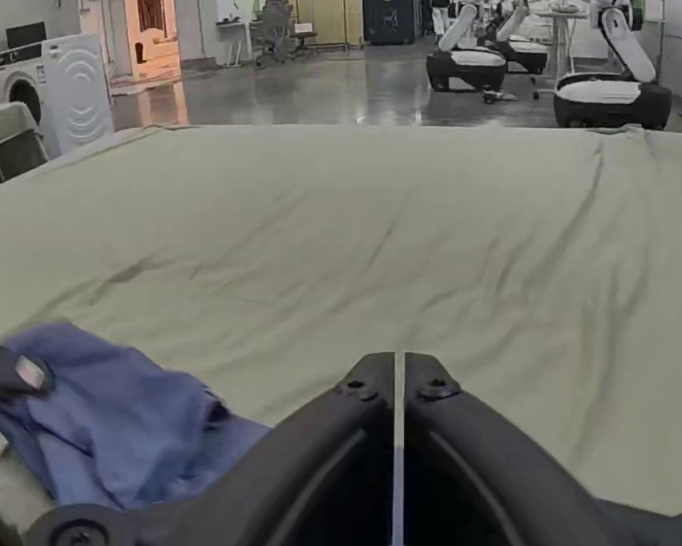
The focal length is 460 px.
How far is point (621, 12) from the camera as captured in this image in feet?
6.199

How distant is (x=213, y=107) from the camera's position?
4211 millimetres

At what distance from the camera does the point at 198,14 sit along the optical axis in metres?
6.327

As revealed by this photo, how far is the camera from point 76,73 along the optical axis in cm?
245.1

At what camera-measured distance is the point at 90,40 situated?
2499 millimetres

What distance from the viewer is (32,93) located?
91.27 inches

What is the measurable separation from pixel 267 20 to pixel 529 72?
4094 millimetres

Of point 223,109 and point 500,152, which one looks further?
point 223,109

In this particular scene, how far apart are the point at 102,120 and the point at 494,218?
3.006 metres

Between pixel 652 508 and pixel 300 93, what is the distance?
4.633 meters

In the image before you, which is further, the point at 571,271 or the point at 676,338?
the point at 571,271

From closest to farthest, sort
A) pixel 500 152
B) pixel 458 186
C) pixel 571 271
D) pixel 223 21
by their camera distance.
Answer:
pixel 571 271
pixel 458 186
pixel 500 152
pixel 223 21

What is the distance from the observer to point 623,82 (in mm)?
2065

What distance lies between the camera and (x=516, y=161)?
0.861 metres

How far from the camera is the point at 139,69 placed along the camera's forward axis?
710.8 centimetres

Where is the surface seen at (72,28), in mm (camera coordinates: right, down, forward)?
(-4790, -3814, 6195)

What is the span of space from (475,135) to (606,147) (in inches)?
12.67

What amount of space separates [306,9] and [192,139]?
279.75 inches

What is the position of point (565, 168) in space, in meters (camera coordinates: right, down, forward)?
(0.439, -0.192, 0.799)

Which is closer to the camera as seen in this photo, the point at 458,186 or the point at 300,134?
the point at 458,186

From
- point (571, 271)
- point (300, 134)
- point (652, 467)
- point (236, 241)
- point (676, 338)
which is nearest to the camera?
point (652, 467)

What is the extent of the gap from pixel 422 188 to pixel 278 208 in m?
0.254

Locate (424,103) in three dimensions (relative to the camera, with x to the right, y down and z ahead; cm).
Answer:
(67.7, -138.0, 350.0)
